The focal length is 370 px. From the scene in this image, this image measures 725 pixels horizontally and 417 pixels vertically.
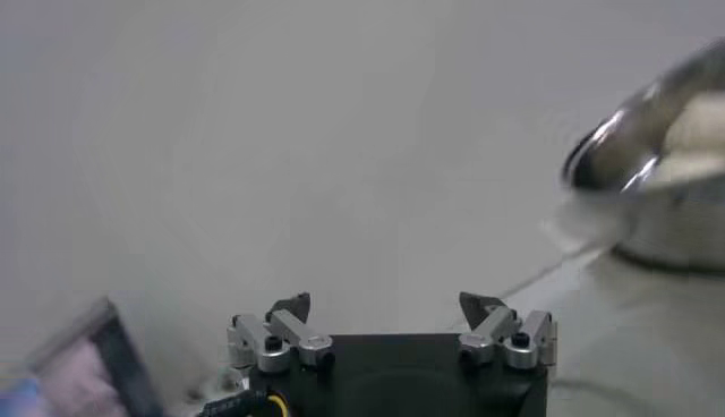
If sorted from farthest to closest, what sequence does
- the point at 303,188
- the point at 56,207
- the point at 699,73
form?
the point at 56,207 > the point at 303,188 > the point at 699,73

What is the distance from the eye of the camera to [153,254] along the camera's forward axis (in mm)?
758

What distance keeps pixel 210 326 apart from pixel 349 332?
0.966ft

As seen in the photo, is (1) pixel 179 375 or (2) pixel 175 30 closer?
(2) pixel 175 30

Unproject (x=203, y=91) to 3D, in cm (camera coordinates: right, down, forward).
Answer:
(-29.9, -22.2, 68.0)

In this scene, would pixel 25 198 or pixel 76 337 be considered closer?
pixel 76 337

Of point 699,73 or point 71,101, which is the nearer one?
point 699,73

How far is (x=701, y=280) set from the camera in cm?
24.7

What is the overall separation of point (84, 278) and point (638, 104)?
39.71 inches

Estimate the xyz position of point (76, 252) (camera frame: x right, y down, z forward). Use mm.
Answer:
(-608, 84, 773)

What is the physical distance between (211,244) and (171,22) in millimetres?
413

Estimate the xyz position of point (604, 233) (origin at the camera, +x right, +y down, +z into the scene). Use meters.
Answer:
(0.182, 0.017, 0.282)

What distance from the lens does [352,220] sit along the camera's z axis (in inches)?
27.32

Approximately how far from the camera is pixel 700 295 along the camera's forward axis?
25.9 centimetres

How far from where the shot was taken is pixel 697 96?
386mm

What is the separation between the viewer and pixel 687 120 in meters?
0.350

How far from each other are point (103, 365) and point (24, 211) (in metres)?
0.375

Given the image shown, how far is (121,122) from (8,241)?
38.4cm

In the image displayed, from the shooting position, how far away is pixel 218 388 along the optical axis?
58.2 cm

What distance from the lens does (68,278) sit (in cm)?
78.6

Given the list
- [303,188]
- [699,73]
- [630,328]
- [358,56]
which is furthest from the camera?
[303,188]

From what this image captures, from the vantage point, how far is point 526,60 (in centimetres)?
60.7

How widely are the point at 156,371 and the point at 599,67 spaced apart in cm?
104.0
